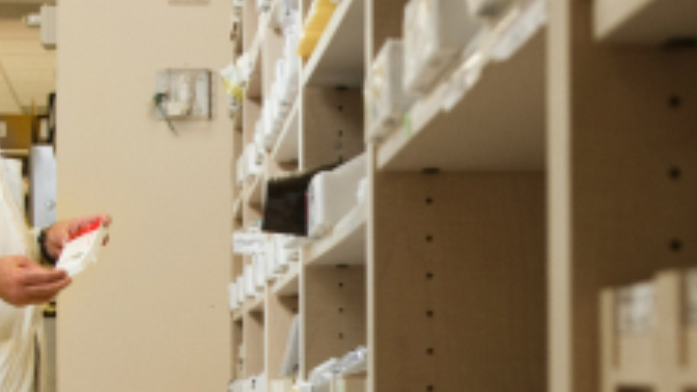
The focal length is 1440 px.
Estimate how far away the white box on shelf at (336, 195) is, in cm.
205.5
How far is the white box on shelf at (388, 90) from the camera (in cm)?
148.5
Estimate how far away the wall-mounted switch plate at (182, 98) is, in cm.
525.0
